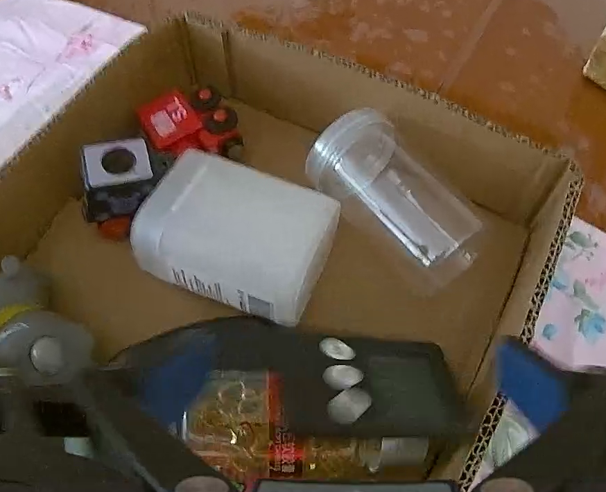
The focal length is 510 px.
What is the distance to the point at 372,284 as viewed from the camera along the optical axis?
264 mm

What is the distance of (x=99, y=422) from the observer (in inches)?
2.89

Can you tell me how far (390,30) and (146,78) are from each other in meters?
0.202

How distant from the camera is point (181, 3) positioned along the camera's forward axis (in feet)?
1.349

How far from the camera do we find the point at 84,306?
10.00 inches

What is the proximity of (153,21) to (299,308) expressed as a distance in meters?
0.303

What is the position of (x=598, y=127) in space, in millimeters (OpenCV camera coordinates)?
(220, -88, 335)

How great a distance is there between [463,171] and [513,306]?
8.4 centimetres

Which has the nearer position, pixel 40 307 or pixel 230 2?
pixel 40 307

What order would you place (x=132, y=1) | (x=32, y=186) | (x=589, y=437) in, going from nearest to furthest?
(x=589, y=437)
(x=32, y=186)
(x=132, y=1)

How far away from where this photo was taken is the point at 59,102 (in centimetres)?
34.6

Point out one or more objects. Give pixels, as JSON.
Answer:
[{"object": "cardboard box", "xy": [547, 231]}]

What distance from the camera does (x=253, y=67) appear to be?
296 millimetres

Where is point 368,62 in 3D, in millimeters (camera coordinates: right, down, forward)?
(48, -138, 368)

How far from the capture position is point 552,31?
39.1 cm

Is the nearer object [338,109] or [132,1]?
[338,109]

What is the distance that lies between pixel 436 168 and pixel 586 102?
0.175m

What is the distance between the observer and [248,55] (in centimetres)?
29.1
